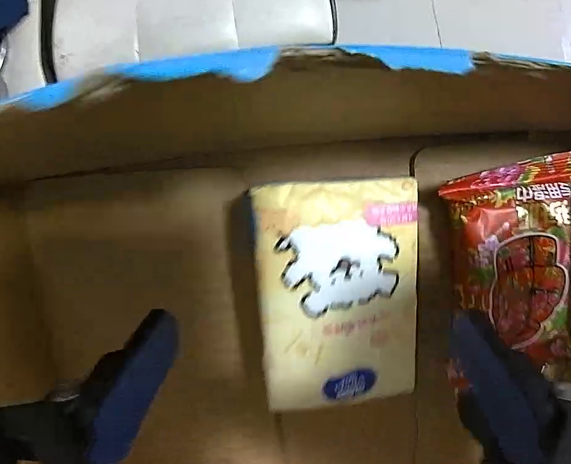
Please tell me the depth of point (544, 202) as seen from the camera. I need it in mm. Return JSON.
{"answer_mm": 151}
Would you say point (294, 26) or point (155, 380) is farther from the camera? Return JSON.
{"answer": "point (294, 26)"}
Say how far point (287, 219) is from point (478, 82). I need it in mm. Return JSON.
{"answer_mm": 77}
